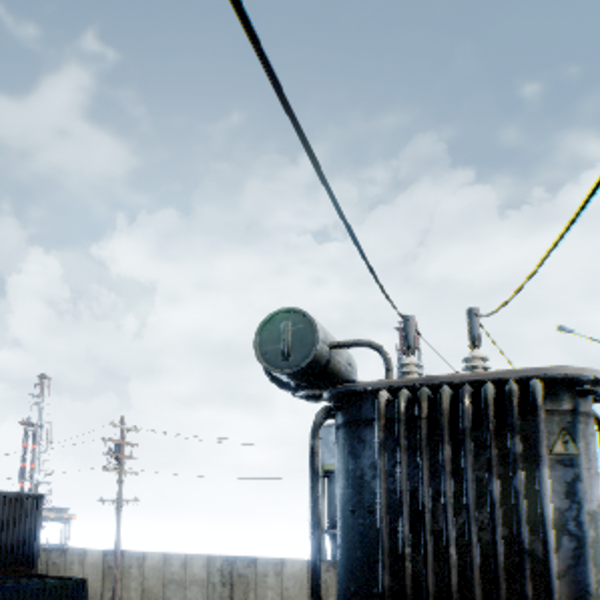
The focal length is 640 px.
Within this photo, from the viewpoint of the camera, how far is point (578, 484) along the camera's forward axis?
6542mm

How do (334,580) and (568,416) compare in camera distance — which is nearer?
(568,416)

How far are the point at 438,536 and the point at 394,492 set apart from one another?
62cm

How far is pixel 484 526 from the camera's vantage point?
21.5 ft

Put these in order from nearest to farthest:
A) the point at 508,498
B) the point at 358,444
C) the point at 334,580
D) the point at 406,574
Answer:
the point at 406,574, the point at 508,498, the point at 358,444, the point at 334,580

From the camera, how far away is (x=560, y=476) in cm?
655

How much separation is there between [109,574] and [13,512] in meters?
10.9

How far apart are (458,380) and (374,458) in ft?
3.96

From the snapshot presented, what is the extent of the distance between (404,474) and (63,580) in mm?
17532

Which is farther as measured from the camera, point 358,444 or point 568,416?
point 358,444

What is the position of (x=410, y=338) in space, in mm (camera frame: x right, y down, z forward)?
(1304, 559, 8261)

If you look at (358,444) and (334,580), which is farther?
(334,580)

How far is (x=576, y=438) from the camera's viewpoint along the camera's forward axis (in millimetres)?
6721

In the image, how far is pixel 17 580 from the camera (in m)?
19.7

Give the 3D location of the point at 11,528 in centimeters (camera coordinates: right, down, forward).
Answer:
(-1033, 827, 2077)

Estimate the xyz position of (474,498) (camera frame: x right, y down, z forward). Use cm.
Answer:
(162, 193, 618)

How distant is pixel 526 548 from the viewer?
19.4 ft

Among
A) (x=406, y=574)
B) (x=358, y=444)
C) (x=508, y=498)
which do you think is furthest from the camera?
(x=358, y=444)

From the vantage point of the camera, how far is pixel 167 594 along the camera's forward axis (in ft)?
93.7

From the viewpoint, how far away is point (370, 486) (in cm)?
702

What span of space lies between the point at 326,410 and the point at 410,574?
2.08m

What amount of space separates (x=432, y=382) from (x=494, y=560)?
1.92m

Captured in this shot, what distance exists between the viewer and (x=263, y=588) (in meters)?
27.3
